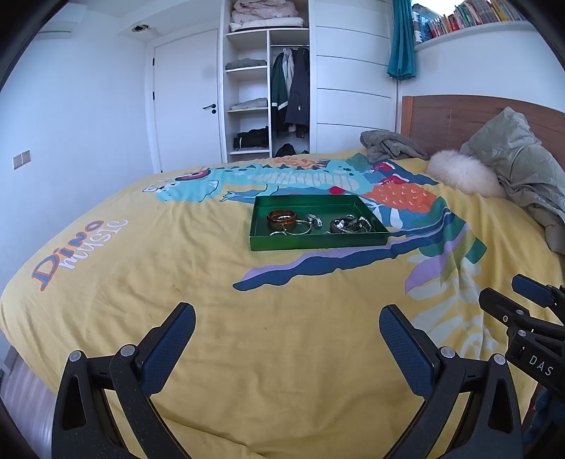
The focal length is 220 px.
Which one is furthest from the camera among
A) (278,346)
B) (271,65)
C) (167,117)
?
(167,117)

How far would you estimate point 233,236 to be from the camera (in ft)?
1.601

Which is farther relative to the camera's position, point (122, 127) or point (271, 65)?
point (122, 127)

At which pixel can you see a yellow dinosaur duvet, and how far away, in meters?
[177, 268], 0.390 meters

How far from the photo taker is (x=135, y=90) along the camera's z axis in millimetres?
1547

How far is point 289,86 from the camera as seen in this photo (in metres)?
1.456

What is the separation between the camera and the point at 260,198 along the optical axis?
61.0 cm

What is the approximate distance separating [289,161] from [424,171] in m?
0.720

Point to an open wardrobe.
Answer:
[265, 88]

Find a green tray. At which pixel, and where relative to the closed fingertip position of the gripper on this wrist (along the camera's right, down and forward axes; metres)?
[318,242], offset (0.063, -0.031, 0.310)

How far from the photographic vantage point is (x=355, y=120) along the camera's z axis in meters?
1.507

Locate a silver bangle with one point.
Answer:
(296, 228)

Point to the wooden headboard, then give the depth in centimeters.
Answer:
[441,117], 84.6 centimeters

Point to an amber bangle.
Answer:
(281,216)

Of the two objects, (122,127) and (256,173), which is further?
(122,127)

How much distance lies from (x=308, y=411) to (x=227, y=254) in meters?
0.330

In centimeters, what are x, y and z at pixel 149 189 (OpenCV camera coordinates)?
(-66.8, -24.9, 87.8)

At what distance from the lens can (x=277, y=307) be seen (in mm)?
321

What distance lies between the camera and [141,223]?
1.849 ft

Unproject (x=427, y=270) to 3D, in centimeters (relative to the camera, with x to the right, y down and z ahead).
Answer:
(27.5, 5.9, 36.1)

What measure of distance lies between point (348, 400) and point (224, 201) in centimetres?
62.1

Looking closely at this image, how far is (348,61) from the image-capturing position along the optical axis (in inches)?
48.71

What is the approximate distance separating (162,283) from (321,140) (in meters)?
1.620
